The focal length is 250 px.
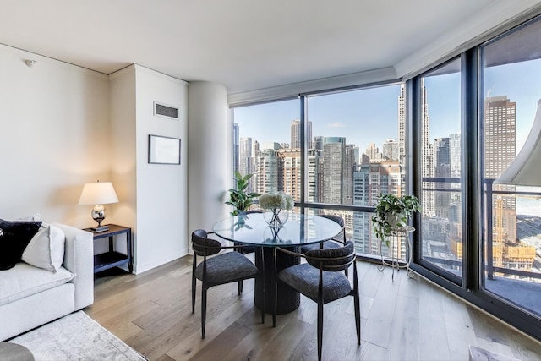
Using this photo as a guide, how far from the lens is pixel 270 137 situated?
4207mm

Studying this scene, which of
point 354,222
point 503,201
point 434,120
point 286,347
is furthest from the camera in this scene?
point 354,222

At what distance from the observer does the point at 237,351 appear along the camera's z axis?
1788 mm

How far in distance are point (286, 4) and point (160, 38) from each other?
4.42 feet

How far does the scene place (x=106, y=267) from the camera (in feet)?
9.42

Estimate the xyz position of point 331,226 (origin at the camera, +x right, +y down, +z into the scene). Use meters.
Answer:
(0.62, 0.47, 2.49)

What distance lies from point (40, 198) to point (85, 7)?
2155mm

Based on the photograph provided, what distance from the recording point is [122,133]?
329 cm

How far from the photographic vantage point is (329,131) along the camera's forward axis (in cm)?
372

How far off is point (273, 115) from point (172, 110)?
1597 millimetres

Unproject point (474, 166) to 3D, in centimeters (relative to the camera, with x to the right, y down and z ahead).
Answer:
(195, -13, 236)

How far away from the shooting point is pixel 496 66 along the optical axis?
2213 millimetres

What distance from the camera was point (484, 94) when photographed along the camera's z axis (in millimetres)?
2293

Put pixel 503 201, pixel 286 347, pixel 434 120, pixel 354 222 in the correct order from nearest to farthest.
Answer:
pixel 286 347 < pixel 503 201 < pixel 434 120 < pixel 354 222

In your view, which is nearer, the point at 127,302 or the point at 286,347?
the point at 286,347

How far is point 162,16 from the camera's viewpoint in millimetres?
2158

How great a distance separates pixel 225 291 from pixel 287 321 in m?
0.84

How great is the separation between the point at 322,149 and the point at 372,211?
1.16 meters

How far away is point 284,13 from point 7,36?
8.98 ft

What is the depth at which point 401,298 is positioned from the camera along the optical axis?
98.7 inches

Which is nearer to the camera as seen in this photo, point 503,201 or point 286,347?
point 286,347

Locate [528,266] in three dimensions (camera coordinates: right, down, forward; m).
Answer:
(2.13, 0.71, 2.04)

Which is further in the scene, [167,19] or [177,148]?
[177,148]
